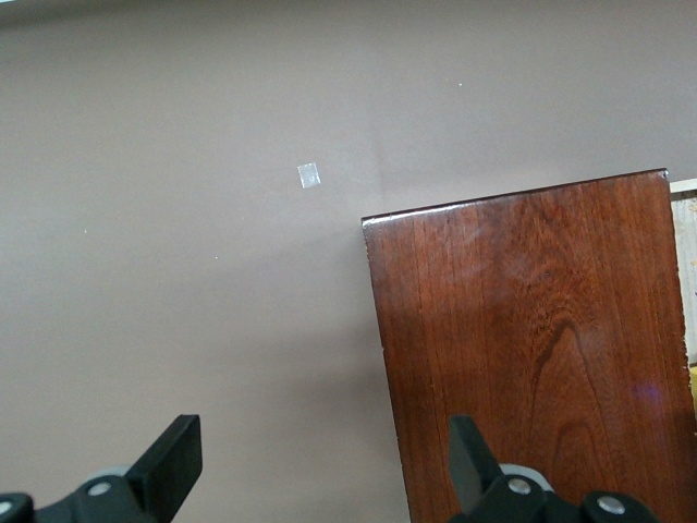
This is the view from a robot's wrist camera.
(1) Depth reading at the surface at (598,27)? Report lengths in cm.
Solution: The depth is 53 centimetres.
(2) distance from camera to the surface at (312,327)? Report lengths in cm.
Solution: Somewhere near 57 centimetres.
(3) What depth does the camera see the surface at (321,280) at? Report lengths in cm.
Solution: Looks like 56 centimetres.
